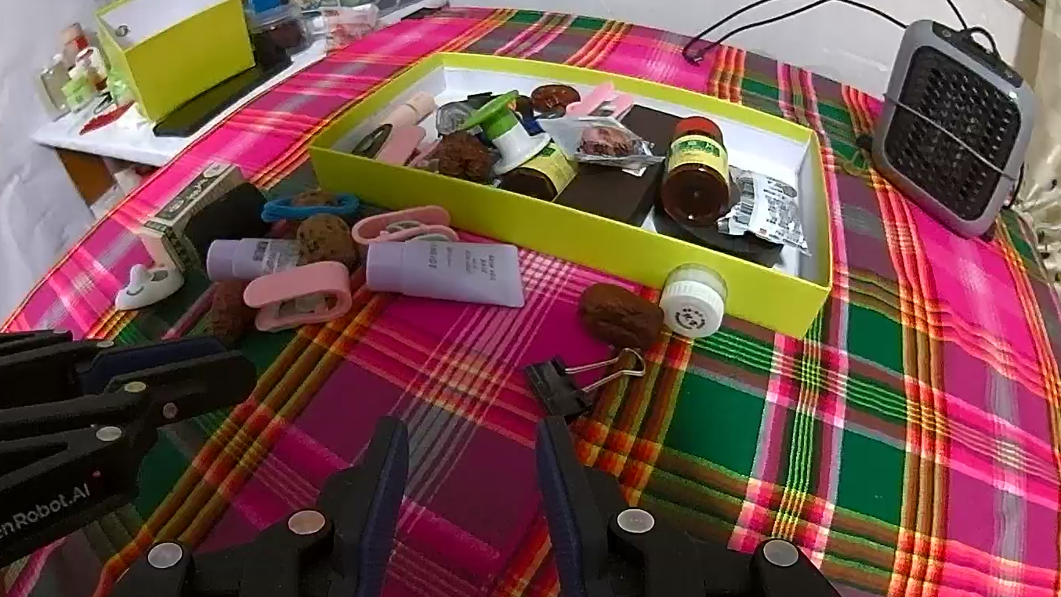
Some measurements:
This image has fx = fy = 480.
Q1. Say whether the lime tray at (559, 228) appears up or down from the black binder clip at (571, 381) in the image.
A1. Up.

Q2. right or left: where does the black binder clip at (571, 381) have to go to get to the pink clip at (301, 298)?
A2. Left.

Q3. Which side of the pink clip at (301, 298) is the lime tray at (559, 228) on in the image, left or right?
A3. Right.

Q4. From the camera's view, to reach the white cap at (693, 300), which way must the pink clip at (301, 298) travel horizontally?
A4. Right.

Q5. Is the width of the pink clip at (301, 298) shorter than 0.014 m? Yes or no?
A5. No.

